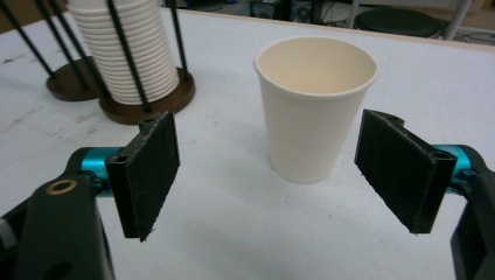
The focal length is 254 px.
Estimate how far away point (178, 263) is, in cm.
15.9
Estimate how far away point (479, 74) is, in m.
0.292
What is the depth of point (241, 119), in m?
0.256
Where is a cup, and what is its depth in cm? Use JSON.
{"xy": [315, 108], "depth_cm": 14.0}
